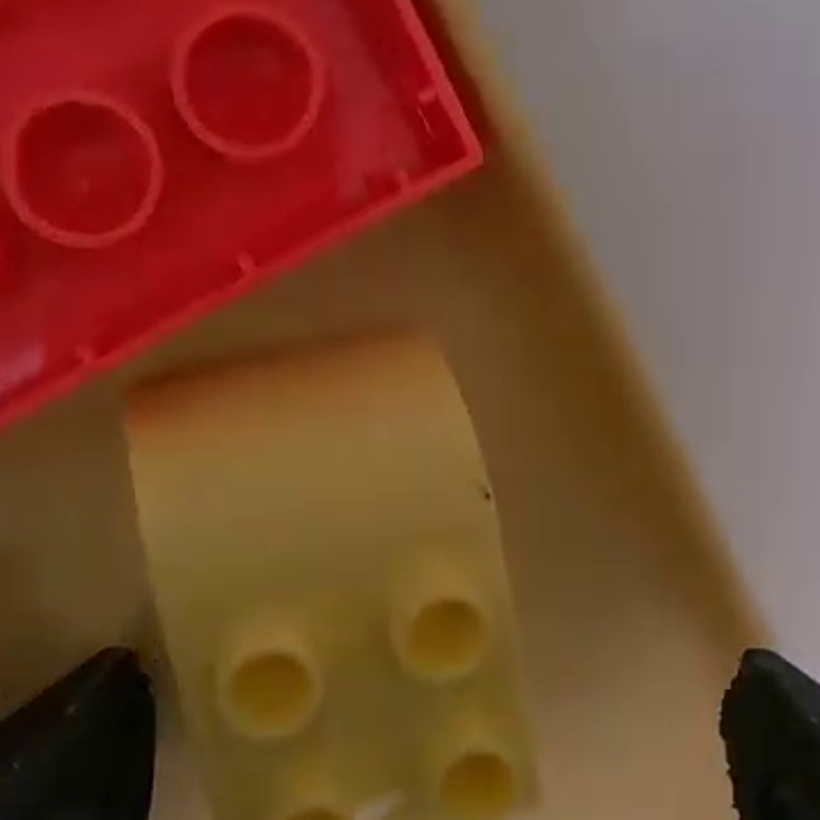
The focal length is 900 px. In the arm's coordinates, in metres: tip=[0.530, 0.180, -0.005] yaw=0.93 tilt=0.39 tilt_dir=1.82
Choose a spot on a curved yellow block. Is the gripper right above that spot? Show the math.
Curved yellow block: pixel (314, 505)
Where the gripper would land: (434, 701)
Gap right in the picture ≈ -0.012 m
Gap up in the picture ≈ 0.025 m
Picture right, in the arm's axes = (cos(yaw), sin(yaw)) = (cos(0.93), sin(0.93)) = (0.598, 0.802)
Picture up, in the arm's axes = (-sin(yaw), cos(yaw)) = (-0.802, 0.598)
Move = gap right × picture right + gap up × picture up = -0.012 × (0.598, 0.802) + 0.025 × (-0.802, 0.598) = (-0.027, 0.005) m
Goal = tip + move = (0.530, 0.180) + (-0.027, 0.005) = (0.503, 0.185) m
Length of the move = √((-0.027)² + 0.005²) = 0.027 m
Lined up (within 0.02 m)? 0.027 ≥ 0.02, so no
